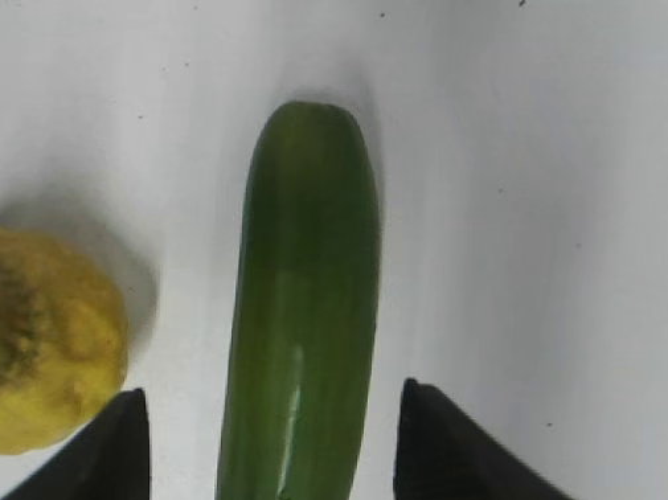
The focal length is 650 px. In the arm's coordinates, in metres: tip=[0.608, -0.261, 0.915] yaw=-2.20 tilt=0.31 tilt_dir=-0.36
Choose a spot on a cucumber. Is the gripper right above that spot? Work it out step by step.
Cucumber: pixel (295, 359)
Going straight down, the gripper lands at: (288, 344)
Error right in the image: about 0.003 m
Error up in the image: about -0.004 m
Image right, in the arm's axes = (cos(yaw), sin(yaw)) = (cos(-2.20), sin(-2.20)) = (-0.589, -0.808)
Image up, in the arm's axes = (-sin(yaw), cos(yaw)) = (0.808, -0.589)
Move = error right * image right + error up * image up = 0.003 * (-0.589, -0.808) + (-0.004) * (0.808, -0.589) = (-0.005, 0.000) m
Goal = tip + move = (0.608, -0.261) + (-0.005, 0.000) = (0.603, -0.261) m
Distance to move = sqrt((-0.005)^2 + 0.000^2) = 0.005 m
Lined up (within 0.02 m)? 0.005 < 0.02, so yes
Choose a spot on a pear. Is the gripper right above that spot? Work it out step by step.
Pear: pixel (4, 337)
Going straight down, the gripper lands at: (288, 344)
Error right in the image: about -0.074 m
Error up in the image: about 0.007 m
Image right, in the arm's axes = (cos(yaw), sin(yaw)) = (cos(-2.20), sin(-2.20)) = (-0.589, -0.808)
Image up, in the arm's axes = (-sin(yaw), cos(yaw)) = (0.808, -0.589)
Move = error right * image right + error up * image up = -0.074 * (-0.589, -0.808) + 0.007 * (0.808, -0.589) = (0.049, 0.056) m
Goal = tip + move = (0.608, -0.261) + (0.049, 0.056) = (0.657, -0.205) m
Distance to move = sqrt(0.049^2 + 0.056^2) = 0.074 m
Lined up (within 0.02 m)? 0.074 >= 0.02, so no
